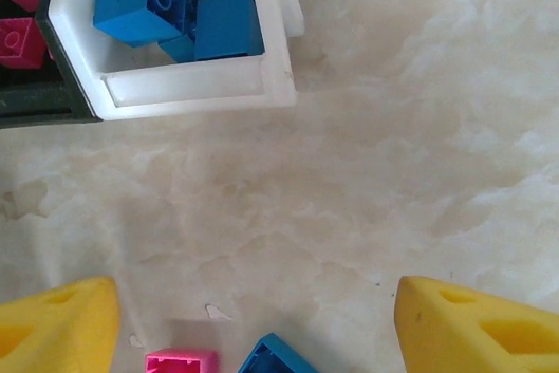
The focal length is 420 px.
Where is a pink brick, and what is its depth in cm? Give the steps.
Pixel: (18, 45)
Edges: (17, 19), (17, 68)
Apparent size = 68 - 19 = 49 px
Actual size: about 3.6 cm
Distance = focal length * actual size / apparent size = 420 * 3.6 / 49 = 30.9 cm
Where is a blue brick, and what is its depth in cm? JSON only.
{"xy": [272, 368], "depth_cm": 19.1}
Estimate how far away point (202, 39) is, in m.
0.234
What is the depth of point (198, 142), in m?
0.258
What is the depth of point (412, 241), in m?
0.205
